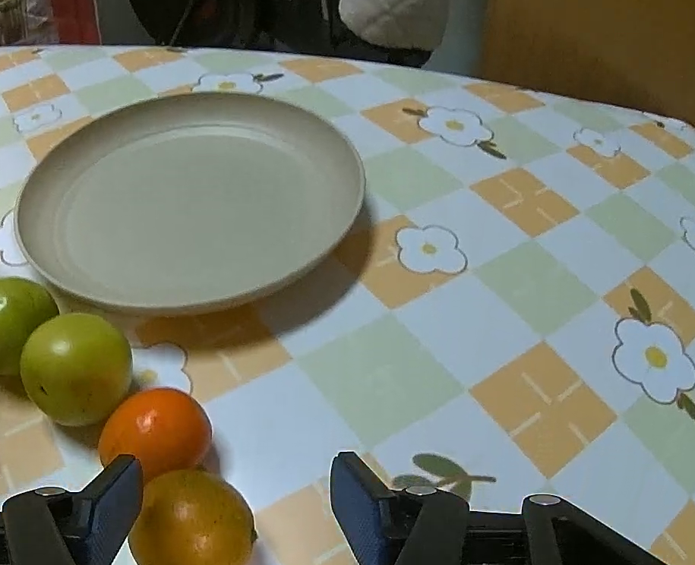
Need the closer of the surface at (x=258, y=249) and the surface at (x=241, y=474) to the camera. -> surface at (x=241, y=474)
depth from camera for the surface at (x=620, y=530)
Use centimetres. A rough figure will do. -> 21
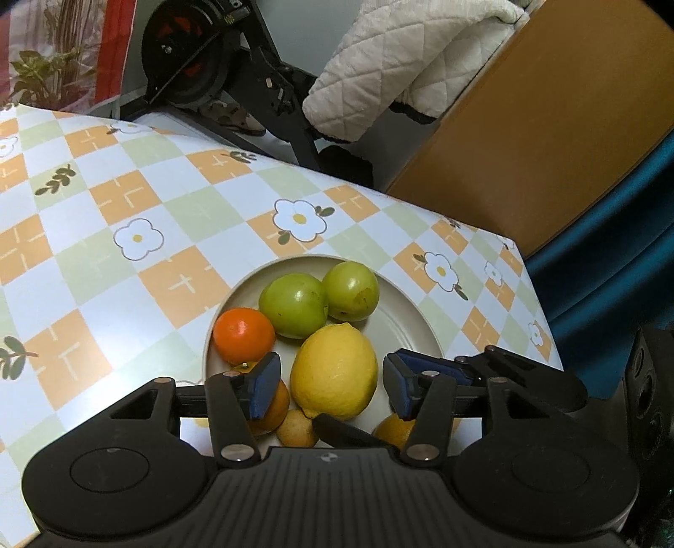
Need the closer of the surface at (x=308, y=530) and the surface at (x=380, y=201) to the camera. -> surface at (x=308, y=530)
depth from camera for the surface at (x=422, y=235)
Use centimetres. A rough figure will do. -> 39
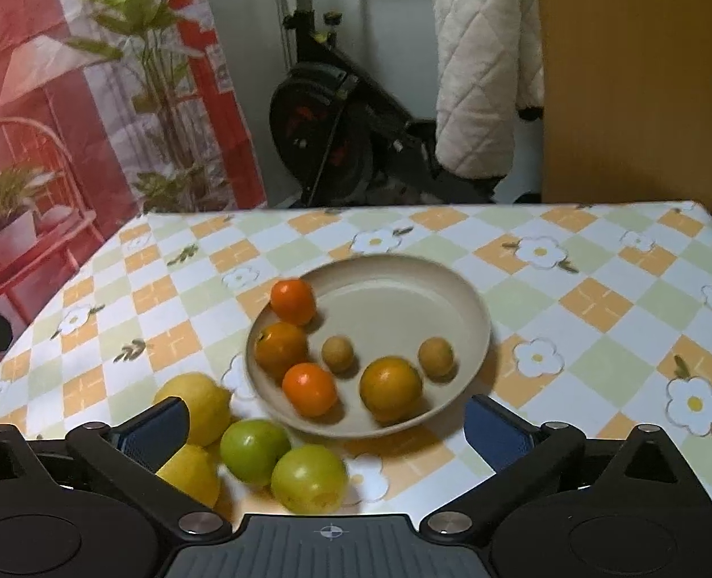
Need the closer of the surface at (x=187, y=380) and the surface at (x=189, y=147) to the camera. -> surface at (x=187, y=380)
depth from camera for the surface at (x=474, y=74)
Use centimetres. A rough figure will do. -> 68
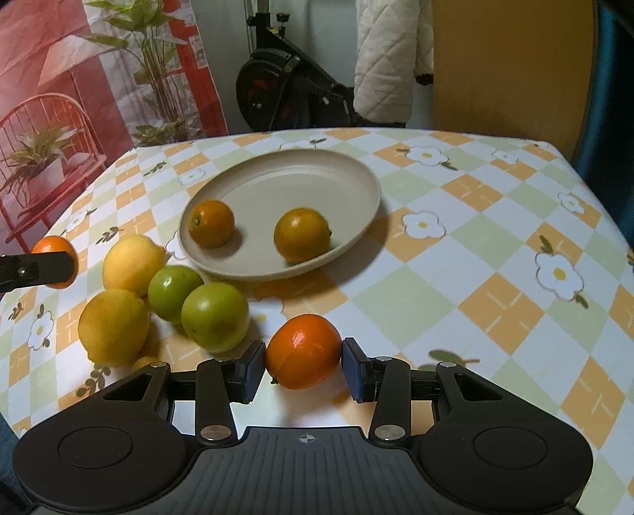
Need the closer of the surface at (x=164, y=376) and the surface at (x=333, y=288) to the camera. -> surface at (x=164, y=376)
depth from camera for the surface at (x=135, y=353)
Use centimetres. A rough figure will do. -> 20
